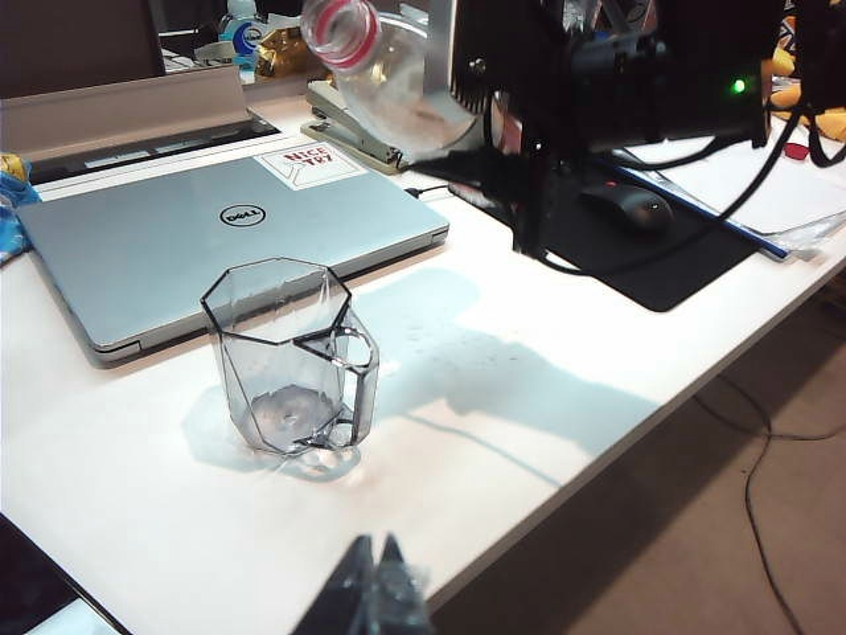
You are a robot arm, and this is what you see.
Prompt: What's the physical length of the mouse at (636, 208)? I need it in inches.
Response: 4.0 inches

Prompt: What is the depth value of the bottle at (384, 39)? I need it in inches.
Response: 11.9 inches

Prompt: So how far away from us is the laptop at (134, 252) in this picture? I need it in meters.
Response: 0.496 meters

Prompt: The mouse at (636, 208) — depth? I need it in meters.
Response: 0.623 meters

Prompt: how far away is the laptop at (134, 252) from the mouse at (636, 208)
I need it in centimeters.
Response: 47.7 centimeters

